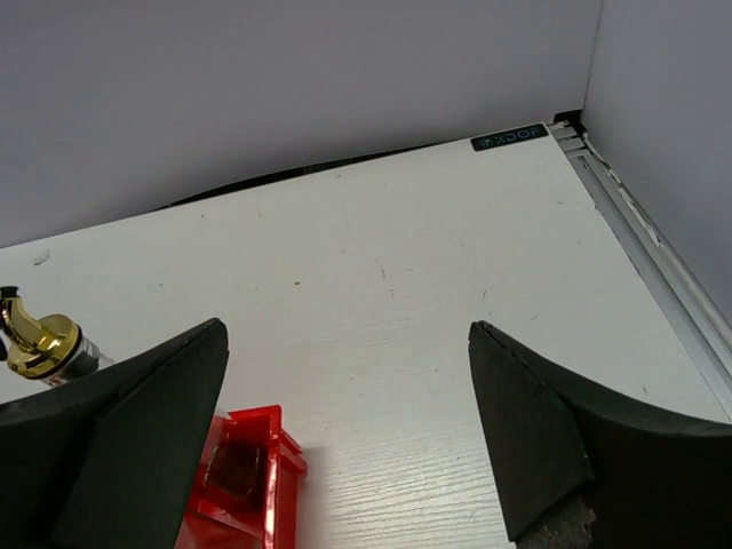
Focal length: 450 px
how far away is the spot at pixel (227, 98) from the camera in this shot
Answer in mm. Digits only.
641
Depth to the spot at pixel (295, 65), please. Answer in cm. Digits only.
61.0
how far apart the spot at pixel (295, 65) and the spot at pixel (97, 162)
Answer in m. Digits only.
0.352
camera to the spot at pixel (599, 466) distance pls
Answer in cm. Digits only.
6.7
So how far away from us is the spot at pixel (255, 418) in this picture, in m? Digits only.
0.393
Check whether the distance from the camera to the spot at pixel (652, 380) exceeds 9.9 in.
Yes.
